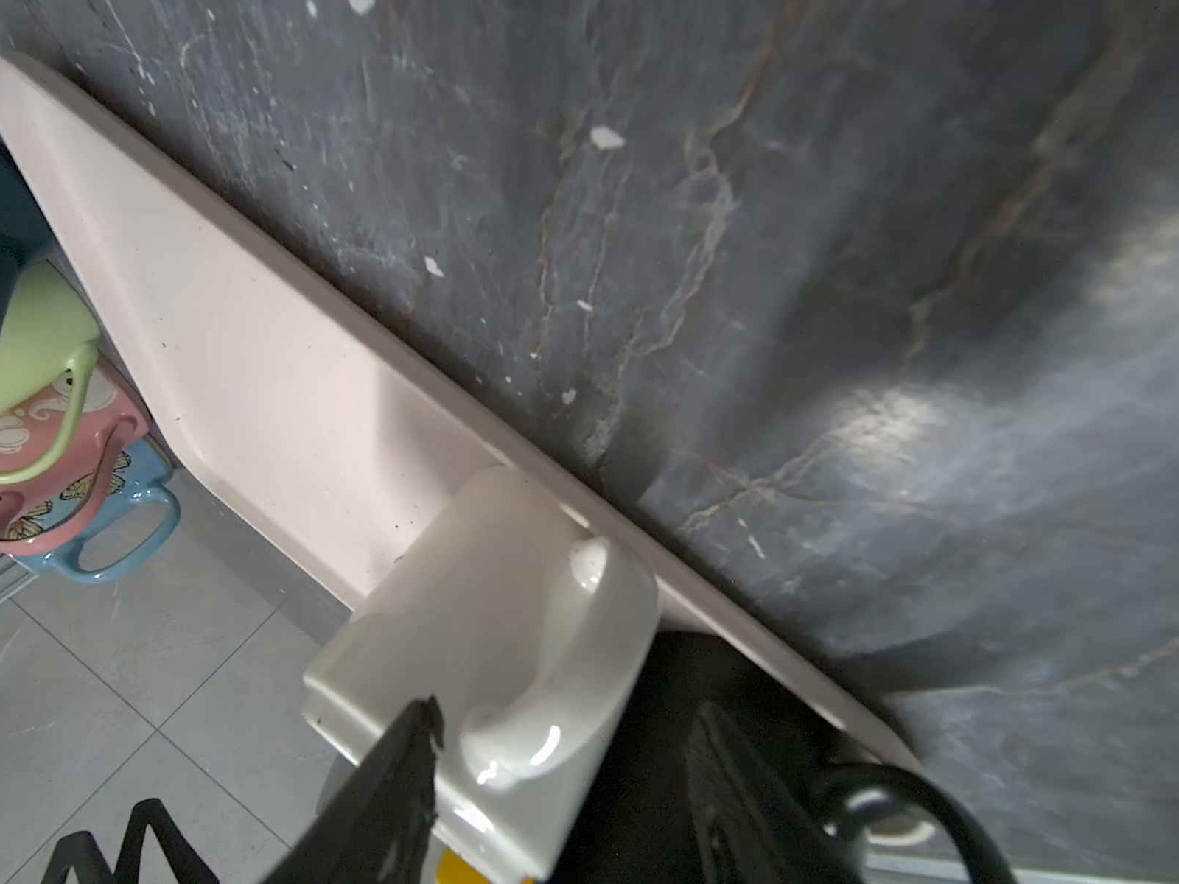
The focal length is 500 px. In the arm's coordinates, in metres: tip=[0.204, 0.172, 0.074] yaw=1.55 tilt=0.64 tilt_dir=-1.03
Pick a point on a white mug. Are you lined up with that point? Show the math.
White mug: at (484, 612)
Spot straight below the gripper: (568, 702)
Error right in the picture ≈ -0.031 m
Error up in the picture ≈ -0.014 m (as if seen from straight overhead; perspective puts the point's pixel above the landing spot)
Picture right, in the arm's axes = (cos(yaw), sin(yaw)) = (cos(1.55), sin(1.55)) = (0.021, 1.000)
Picture up, in the arm's axes = (-sin(yaw), cos(yaw)) = (-1.000, 0.021)
Move = error right * picture right + error up * picture up = -0.031 * (0.021, 1.000) + (-0.014) * (-1.000, 0.021) = (0.013, -0.031) m
New position = tip + move = (0.204, 0.172) + (0.013, -0.031) = (0.217, 0.141) m
Length of the move = sqrt(0.013^2 + (-0.031)^2) = 0.034 m
Lined up (within 0.02 m)? 0.034 >= 0.02, so no
